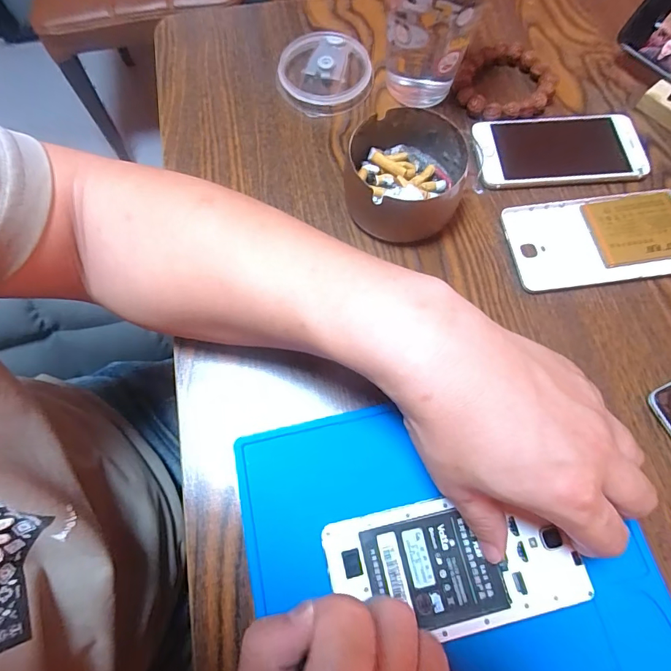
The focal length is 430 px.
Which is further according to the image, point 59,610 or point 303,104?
point 303,104

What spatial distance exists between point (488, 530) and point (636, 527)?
10.2 centimetres

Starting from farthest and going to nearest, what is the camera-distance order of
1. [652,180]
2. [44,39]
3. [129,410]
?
[44,39]
[129,410]
[652,180]

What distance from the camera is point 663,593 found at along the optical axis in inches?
9.65

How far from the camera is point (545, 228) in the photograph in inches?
12.97

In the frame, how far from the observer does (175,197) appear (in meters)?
0.236

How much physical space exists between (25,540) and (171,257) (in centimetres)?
19.6

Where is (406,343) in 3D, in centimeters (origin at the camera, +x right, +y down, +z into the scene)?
(3.2, 0.3, 19.4)

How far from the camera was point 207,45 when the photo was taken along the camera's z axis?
0.405 m

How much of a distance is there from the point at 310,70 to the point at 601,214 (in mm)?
272

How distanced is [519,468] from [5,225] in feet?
0.888

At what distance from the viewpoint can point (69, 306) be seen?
50.6 cm

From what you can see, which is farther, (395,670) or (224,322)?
(224,322)

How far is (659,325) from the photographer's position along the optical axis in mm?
305

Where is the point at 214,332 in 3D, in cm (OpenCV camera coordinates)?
(-7.1, -0.2, 25.1)

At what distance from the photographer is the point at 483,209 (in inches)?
13.26

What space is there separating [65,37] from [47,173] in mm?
971

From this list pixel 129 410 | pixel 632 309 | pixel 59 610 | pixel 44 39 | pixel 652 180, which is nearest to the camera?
pixel 59 610

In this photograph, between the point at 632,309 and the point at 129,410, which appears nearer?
the point at 632,309

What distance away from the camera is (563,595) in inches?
9.38

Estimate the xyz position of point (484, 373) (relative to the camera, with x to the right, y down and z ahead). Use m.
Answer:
(0.066, 0.017, 0.191)

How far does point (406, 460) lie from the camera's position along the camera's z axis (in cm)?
27.0

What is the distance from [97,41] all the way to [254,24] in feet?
2.512
